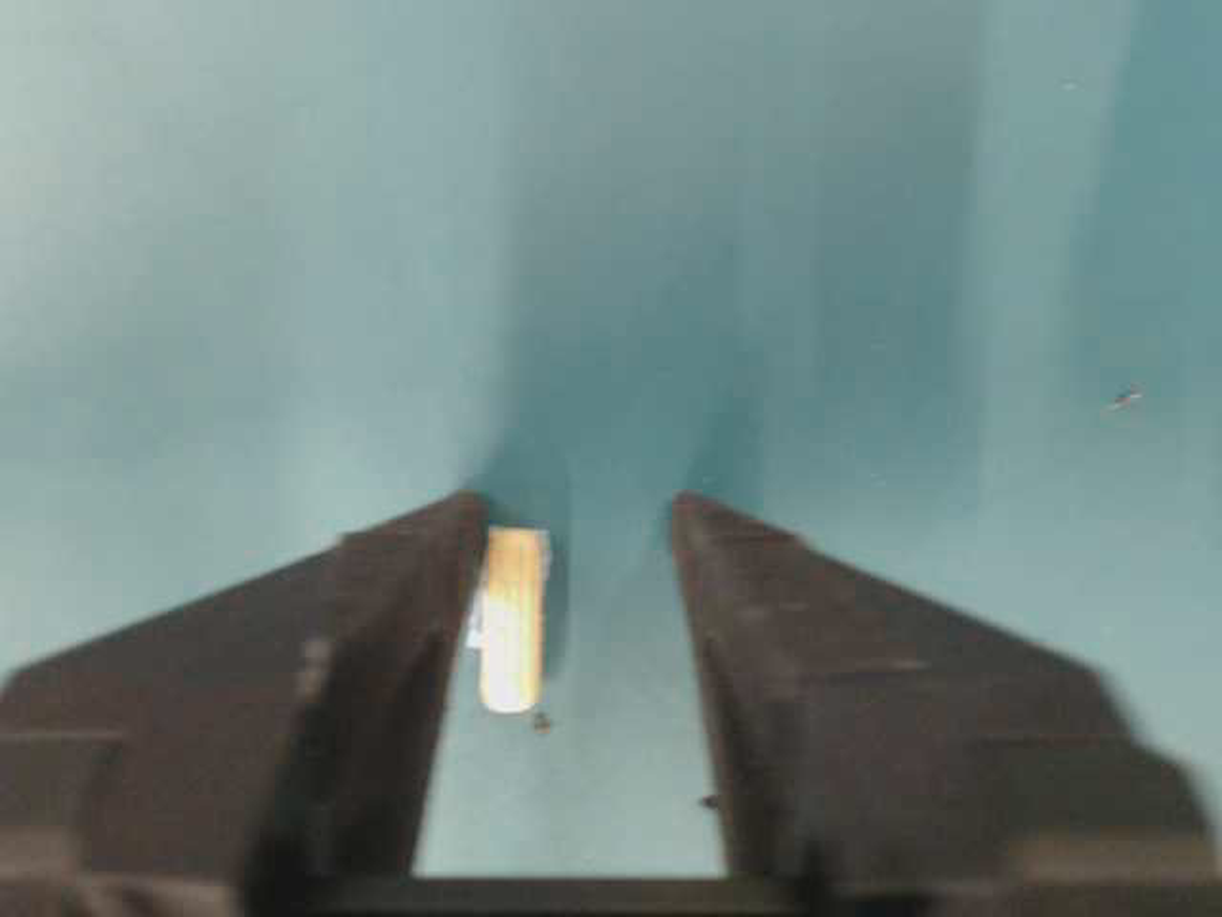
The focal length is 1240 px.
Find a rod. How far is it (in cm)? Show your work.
Pixel: (512, 618)
Endpoints: (506, 712), (515, 531)
Size in pixels = √((515 − 506)² + (712 − 531)²) = 181 px
Physical size ≈ 2.3 cm
Depth = focal length × physical size / size in pixels = 1240 × 2.3 / 181 = 15.8 cm
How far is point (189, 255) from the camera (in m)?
0.151
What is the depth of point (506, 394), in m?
0.154
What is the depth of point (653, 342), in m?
0.153
